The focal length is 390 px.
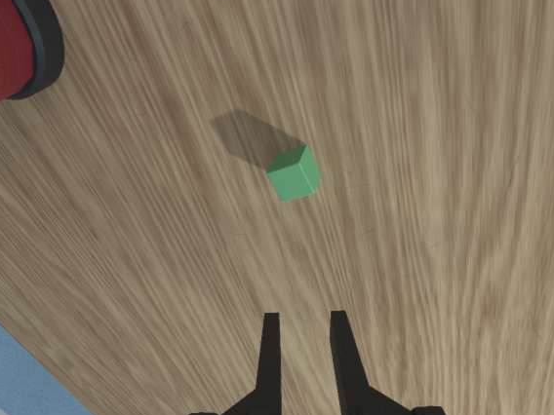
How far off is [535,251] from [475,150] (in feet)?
0.274

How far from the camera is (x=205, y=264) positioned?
1.110ft

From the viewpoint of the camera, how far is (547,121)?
0.198 metres

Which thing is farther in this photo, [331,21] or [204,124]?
[204,124]

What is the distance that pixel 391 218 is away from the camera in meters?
0.258

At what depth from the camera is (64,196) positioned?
1.096 ft

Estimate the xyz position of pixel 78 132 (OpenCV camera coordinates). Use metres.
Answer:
(-0.144, -0.055, 0.286)

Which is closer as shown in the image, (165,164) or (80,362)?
(165,164)

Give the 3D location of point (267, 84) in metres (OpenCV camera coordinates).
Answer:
(-0.005, -0.070, 0.226)

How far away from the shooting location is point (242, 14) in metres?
0.207

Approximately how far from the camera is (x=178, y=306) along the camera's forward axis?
39.0 cm

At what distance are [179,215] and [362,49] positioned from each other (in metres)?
0.184

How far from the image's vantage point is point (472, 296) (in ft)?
0.916

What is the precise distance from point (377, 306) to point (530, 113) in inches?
6.94

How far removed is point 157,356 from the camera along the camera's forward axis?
468 mm

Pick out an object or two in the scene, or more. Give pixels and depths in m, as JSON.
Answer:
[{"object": "block", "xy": [295, 173], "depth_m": 0.230}]

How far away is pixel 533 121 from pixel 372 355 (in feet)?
0.782

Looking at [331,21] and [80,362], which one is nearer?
[331,21]
